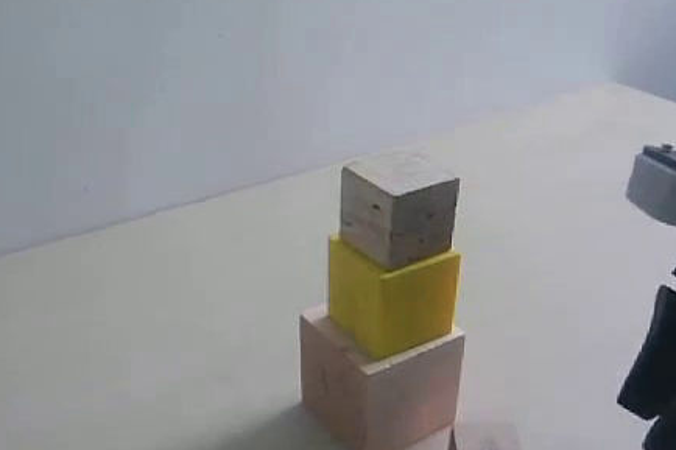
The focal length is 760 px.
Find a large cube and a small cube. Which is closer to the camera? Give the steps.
Large cube: at (383, 405), depth ≈ 48.7 cm
Small cube: at (397, 196), depth ≈ 41.8 cm
Comparison: 41.8 < 48.7
Answer: small cube
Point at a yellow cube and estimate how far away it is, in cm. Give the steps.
Pixel: (397, 309)
Edges: (329, 294), (453, 309)
Apparent span = √((453 − 329)² + (309 − 294)²) = 125 px
Real span ≈ 8.0 cm
Depth = focal length × real span / apparent span = 760 × 8.0 / 125 = 48.6 cm
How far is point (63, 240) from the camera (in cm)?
74.8
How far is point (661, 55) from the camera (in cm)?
117.5
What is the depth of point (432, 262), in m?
0.46
